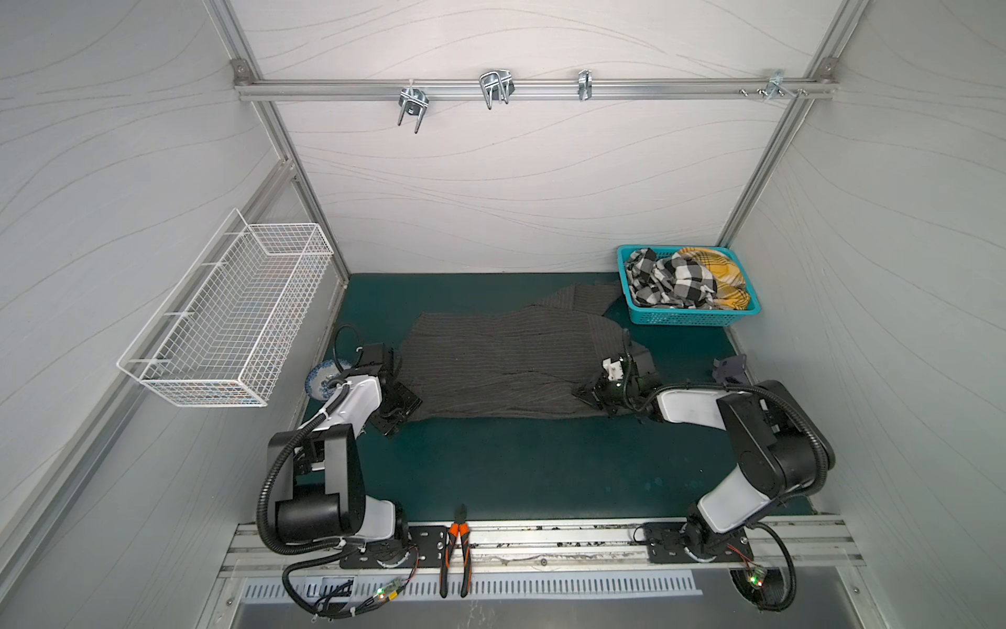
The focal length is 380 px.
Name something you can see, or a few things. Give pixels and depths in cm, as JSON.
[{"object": "teal plastic basket", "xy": [644, 314], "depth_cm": 105.7}, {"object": "orange black pliers", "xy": [460, 529], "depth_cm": 76.3}]
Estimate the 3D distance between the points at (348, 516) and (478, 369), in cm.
59.0
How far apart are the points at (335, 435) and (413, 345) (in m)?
0.61
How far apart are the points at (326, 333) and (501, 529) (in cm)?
76.0
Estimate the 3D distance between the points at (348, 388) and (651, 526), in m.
0.64
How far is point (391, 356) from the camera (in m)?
0.79
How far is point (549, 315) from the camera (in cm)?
110.6
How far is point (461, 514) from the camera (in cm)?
78.8
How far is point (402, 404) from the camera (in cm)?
80.7
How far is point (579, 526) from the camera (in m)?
0.79
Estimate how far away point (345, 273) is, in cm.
124.4
